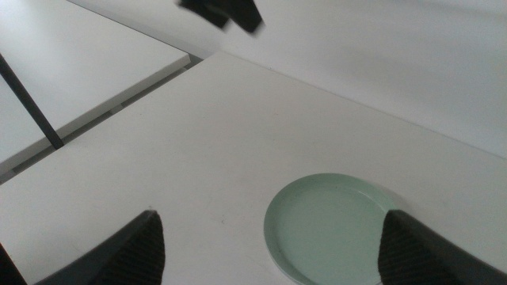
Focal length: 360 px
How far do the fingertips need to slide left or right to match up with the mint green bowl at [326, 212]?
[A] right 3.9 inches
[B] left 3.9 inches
A
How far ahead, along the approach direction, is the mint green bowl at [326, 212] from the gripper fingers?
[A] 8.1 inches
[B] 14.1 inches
B
